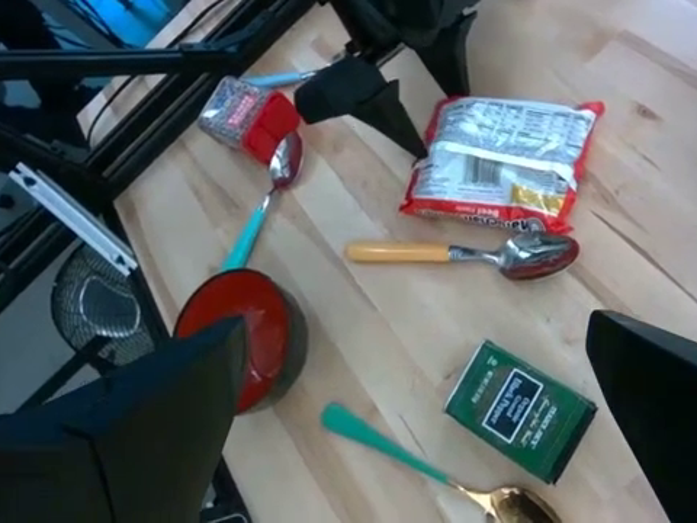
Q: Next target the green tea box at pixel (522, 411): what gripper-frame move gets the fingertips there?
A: right: 3.0 in, down: 5.6 in, forward: 6.0 in
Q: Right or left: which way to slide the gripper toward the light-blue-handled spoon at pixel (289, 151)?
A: left
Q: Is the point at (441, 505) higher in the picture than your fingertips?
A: no
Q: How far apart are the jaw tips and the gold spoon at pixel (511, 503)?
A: around 9.7 in
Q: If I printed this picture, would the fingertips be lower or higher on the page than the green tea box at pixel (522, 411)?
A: higher
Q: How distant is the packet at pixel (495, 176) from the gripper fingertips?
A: around 10.4 in
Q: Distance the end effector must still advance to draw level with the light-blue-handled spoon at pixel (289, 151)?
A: around 14.8 in
